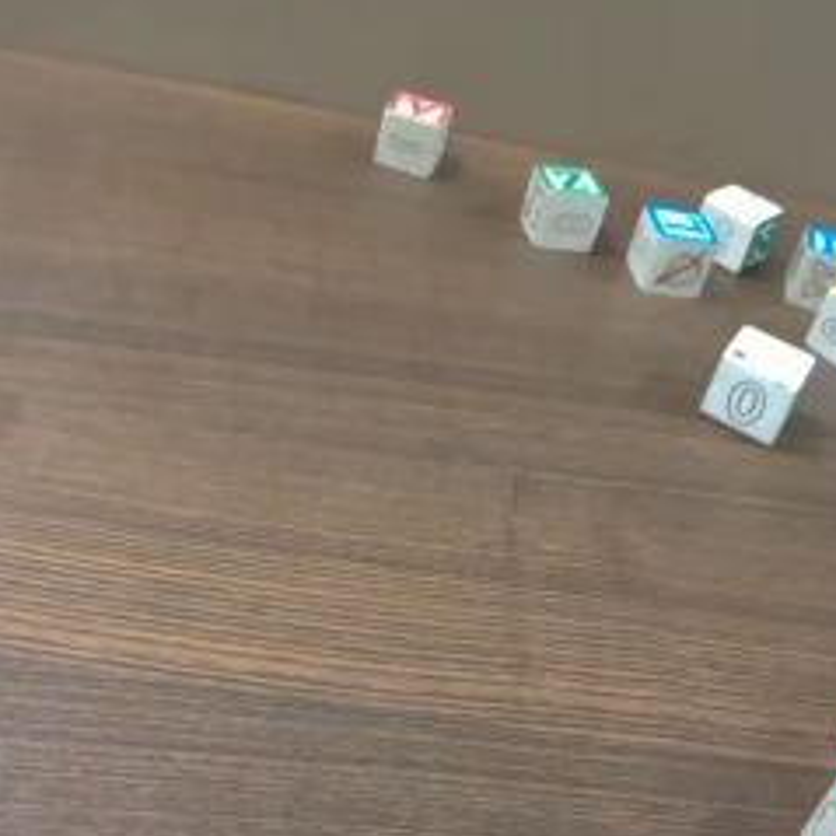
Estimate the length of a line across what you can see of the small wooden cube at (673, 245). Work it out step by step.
Physical span: about 4.0 cm
Edges: (658, 291), (686, 208)
Span in pixels = sqrt((686 - 658)^2 + (291 - 208)^2) = 88 px
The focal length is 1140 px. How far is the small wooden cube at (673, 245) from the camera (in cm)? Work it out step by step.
Distance = focal length * physical span / span in pixels = 1140 * 4.0 / 88 = 51.8 cm
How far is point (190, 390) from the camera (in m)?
0.393
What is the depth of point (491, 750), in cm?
29.2
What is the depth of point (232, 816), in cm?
26.2
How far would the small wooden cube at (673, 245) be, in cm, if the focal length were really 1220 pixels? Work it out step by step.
Distance = focal length * physical span / span in pixels = 1220 * 4.0 / 88 = 55.5 cm
